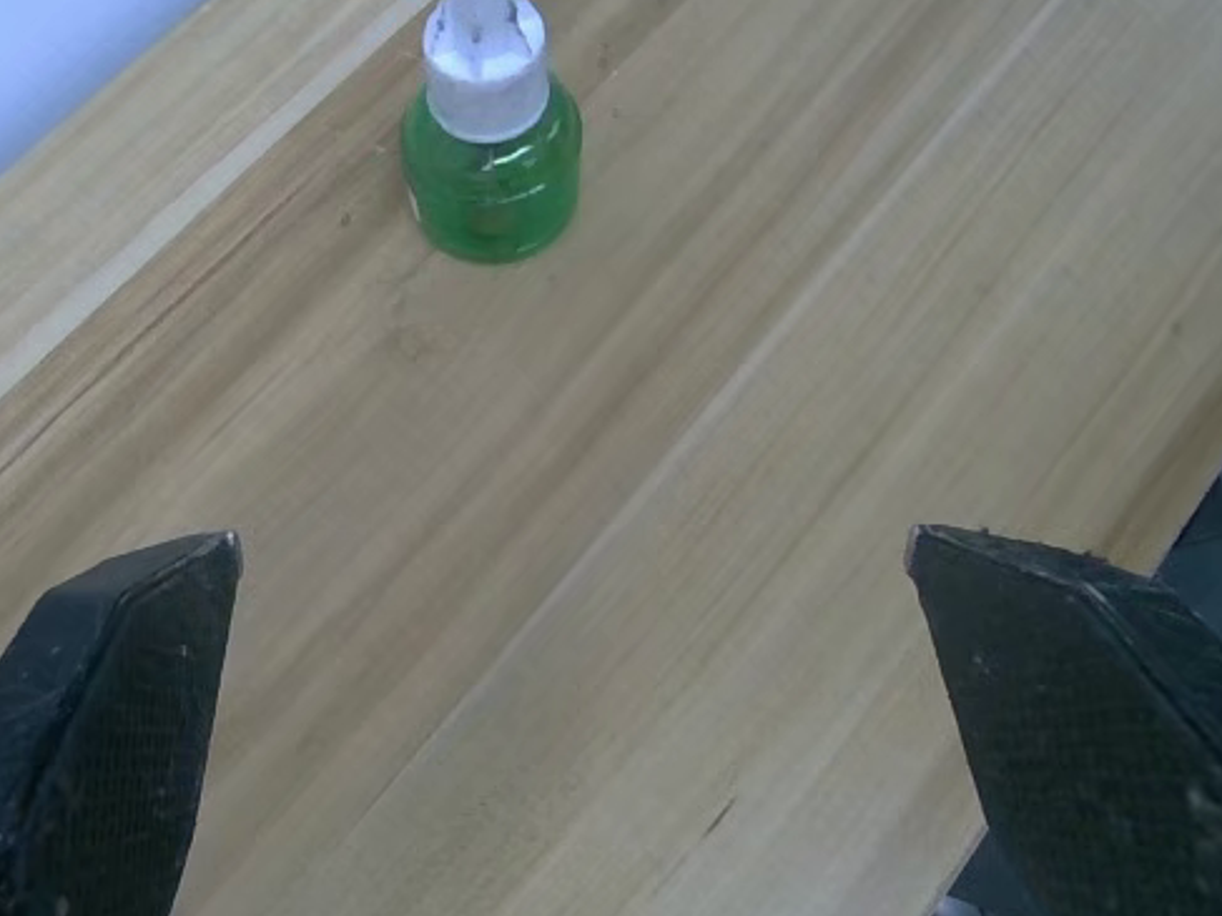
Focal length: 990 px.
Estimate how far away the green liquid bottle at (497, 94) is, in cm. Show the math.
True size ≈ 3.5 cm
Endpoints: (420, 94), (568, 94)
Size in pixels = 568 - 420 = 148 px
Depth = focal length × true size / size in pixels = 990 × 3.5 / 148 = 23.4 cm
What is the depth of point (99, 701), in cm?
6.7
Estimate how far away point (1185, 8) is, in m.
0.281
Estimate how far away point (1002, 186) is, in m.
0.262
